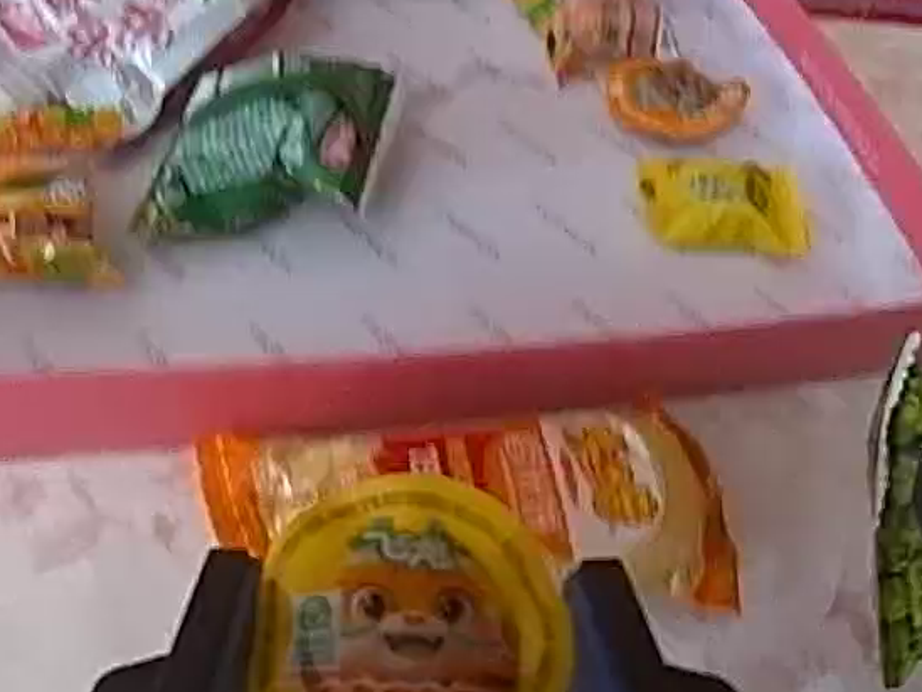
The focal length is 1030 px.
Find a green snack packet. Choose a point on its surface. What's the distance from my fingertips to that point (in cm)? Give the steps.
Where the fingertips would meet: at (404, 583), depth ≈ 13.1 cm
Green snack packet: at (275, 130), depth ≈ 23.3 cm
Ahead = object depth − fingertip depth = 23.3 − 13.1 = 10.2 cm
Right of the fingertips ≈ -3.0 cm
Down from the fingertips ≈ -7.7 cm
Distance = √(ahead² + right² + down²) = √(10.2² + (-3.0)² + (-7.7)²) = 13.1 cm
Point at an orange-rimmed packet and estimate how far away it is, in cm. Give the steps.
Location: (611, 479)
Opposite edges: (195, 451), (723, 513)
Span in pixels = √((723 − 195)² + (513 − 451)²) = 532 px
Physical span ≈ 10.9 cm
Distance = focal length × physical span ÷ span in pixels = 1030 × 10.9 ÷ 532 = 21.1 cm
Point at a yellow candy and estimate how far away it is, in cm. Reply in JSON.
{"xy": [695, 197], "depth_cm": 26.7}
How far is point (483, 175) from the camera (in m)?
0.282
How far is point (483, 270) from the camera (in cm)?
26.0
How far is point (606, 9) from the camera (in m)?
0.313
